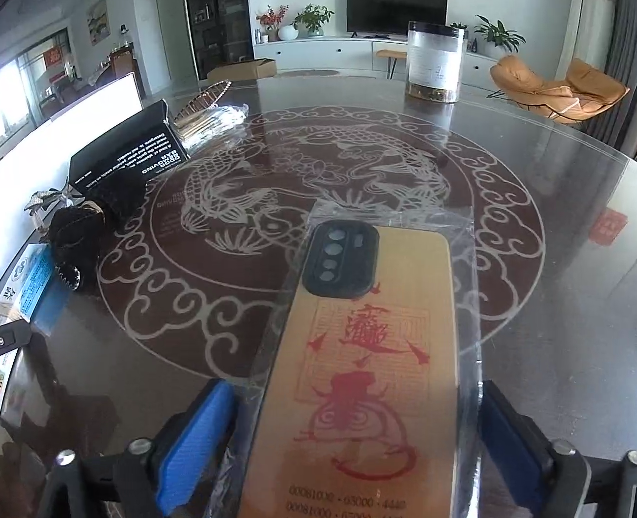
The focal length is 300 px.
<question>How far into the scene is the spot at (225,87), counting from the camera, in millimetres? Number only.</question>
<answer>325</answer>
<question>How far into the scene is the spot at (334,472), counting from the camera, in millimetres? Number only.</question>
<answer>78</answer>
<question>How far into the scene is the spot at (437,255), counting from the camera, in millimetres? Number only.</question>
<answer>145</answer>
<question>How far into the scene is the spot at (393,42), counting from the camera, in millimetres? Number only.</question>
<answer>2108</answer>
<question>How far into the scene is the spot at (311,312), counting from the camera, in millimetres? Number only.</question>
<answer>126</answer>
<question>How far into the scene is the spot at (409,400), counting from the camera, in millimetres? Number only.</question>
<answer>93</answer>
